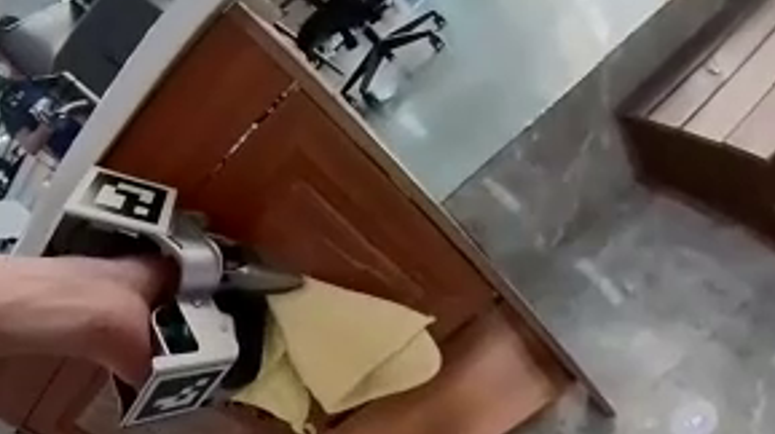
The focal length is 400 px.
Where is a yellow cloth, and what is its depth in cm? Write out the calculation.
Position in the image: (344, 349)
Edge pixels: (326, 411), (368, 295)
Size in pixels = sqrt((368 - 326)^2 + (411 - 295)^2) = 123 px
Actual size ≈ 10.6 cm
Distance from the camera = focal length * actual size / size in pixels = 400 * 10.6 / 123 = 34.5 cm
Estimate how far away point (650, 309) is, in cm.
64.0
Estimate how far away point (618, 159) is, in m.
0.788
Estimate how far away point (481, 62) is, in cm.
114.4
